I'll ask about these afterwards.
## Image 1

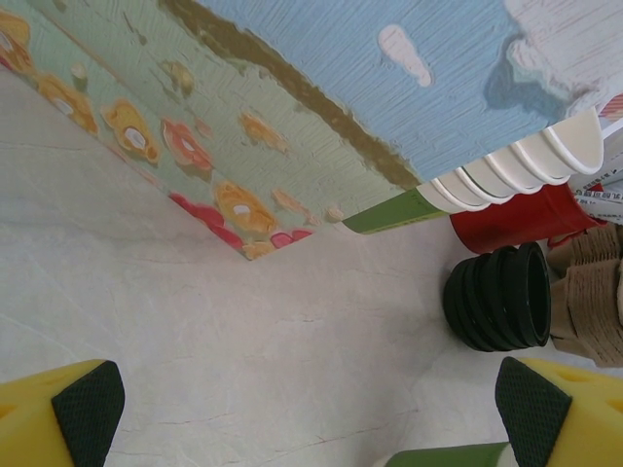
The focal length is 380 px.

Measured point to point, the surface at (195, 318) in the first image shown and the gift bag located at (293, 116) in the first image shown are 14.1 centimeters apart.
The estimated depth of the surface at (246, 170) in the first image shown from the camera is 18.3 centimeters.
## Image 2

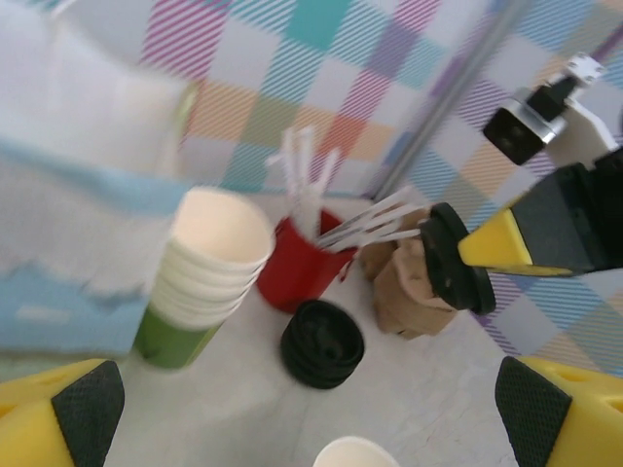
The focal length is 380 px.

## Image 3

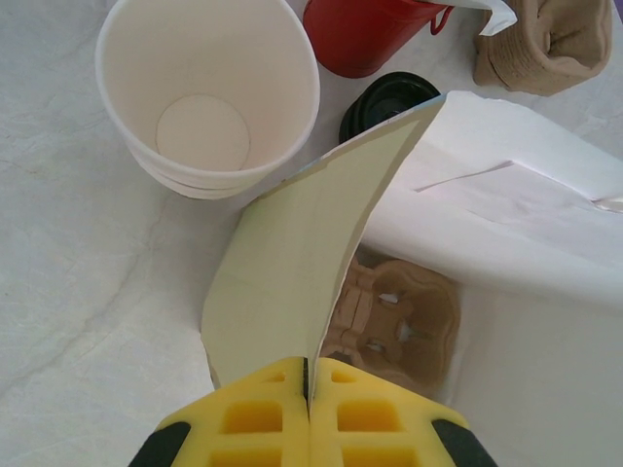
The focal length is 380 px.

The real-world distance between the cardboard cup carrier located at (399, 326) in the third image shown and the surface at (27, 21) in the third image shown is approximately 37.2 centimeters.
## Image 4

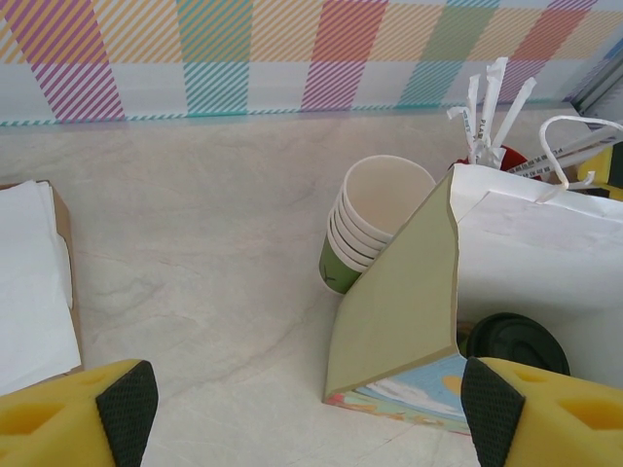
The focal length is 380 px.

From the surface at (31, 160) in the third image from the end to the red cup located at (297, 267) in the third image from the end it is 35.1 centimeters.
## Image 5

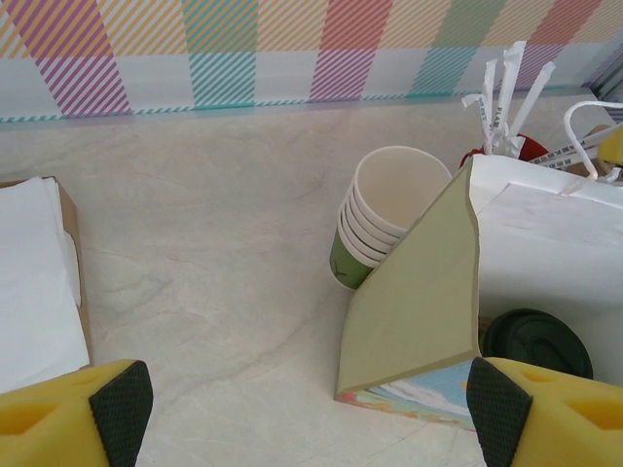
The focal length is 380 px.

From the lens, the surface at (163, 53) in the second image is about 47.1 centimeters away.
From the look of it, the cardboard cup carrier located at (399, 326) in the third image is 32.2 centimeters from the camera.
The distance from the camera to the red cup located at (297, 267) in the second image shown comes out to 45.8 centimeters.
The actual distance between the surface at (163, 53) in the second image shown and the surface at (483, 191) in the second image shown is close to 63.7 centimeters.
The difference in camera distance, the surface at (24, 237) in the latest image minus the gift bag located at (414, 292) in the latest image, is 11.4 centimeters.
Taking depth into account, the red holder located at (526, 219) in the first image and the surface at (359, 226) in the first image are 18.0 centimeters apart.
